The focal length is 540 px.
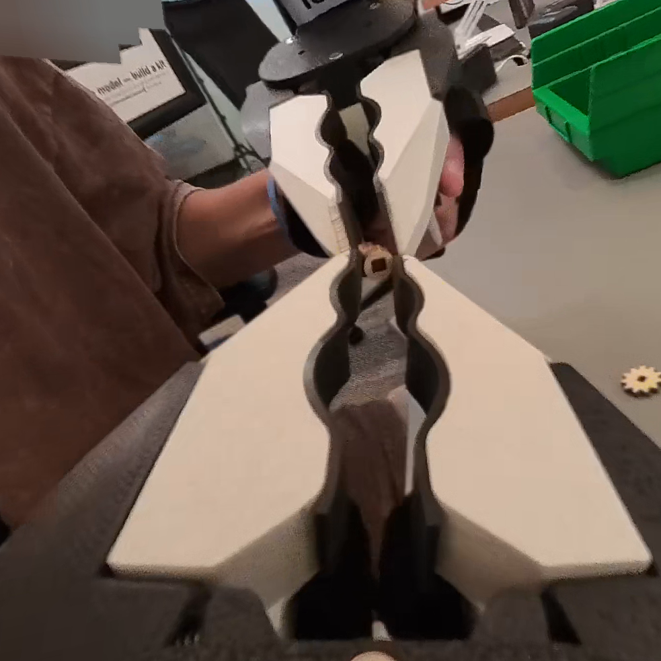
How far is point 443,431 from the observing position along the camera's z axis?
81mm

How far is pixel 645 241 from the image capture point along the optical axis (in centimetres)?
36.0

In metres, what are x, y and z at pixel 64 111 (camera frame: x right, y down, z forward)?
(-0.170, -0.144, 0.372)

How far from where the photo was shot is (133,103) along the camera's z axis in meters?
0.65

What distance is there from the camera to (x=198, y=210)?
0.42 meters

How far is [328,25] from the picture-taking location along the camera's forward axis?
243mm

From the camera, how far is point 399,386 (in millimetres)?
377

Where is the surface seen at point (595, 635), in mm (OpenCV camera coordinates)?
(28, 32, 55)

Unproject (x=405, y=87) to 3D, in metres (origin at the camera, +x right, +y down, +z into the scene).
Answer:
(0.029, -0.088, 0.191)

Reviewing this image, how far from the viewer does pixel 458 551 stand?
0.07m

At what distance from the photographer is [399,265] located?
0.13 m

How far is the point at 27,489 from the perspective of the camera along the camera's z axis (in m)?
0.25
